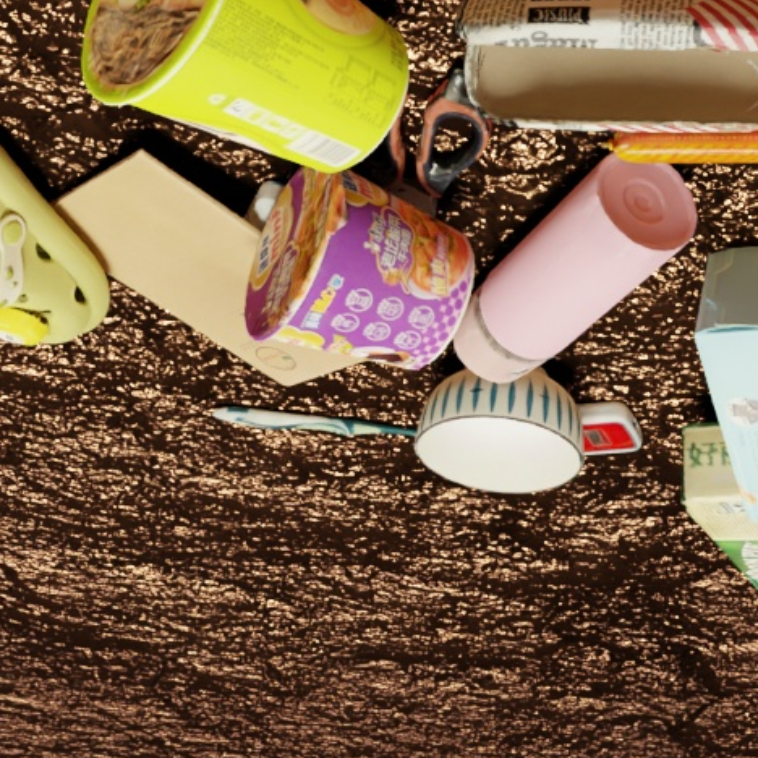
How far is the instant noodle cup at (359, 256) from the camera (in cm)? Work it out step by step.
Edge pixels: (257, 247), (472, 288)
Real size across the view: about 12.3 cm
Size in pixels = sqrt((472 - 257)^2 + (288 - 247)^2) = 219 px
Focal length: about 1490 px
Distance from the camera = focal length * real size / size in pixels = 1490 * 12.3 / 219 = 83.7 cm
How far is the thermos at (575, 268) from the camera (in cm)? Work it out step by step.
Edge pixels: (473, 373), (676, 170)
Real size across the view: about 17.1 cm
Size in pixels = sqrt((676 - 473)^2 + (373 - 170)^2) = 287 px
Distance from the camera = focal length * real size / size in pixels = 1490 * 17.1 / 287 = 88.8 cm
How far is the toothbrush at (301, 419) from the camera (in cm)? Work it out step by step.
Edge pixels: (211, 413), (415, 435)
Real size across the view: about 15.6 cm
Size in pixels = sqrt((415 - 211)^2 + (435 - 413)^2) = 205 px
Distance from the camera = focal length * real size / size in pixels = 1490 * 15.6 / 205 = 113.4 cm
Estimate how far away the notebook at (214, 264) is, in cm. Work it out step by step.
Edge pixels: (80, 185), (347, 366)
Real size across the view: about 20.1 cm
Size in pixels = sqrt((347 - 80)^2 + (366 - 185)^2) = 323 px
Distance from the camera = focal length * real size / size in pixels = 1490 * 20.1 / 323 = 92.7 cm
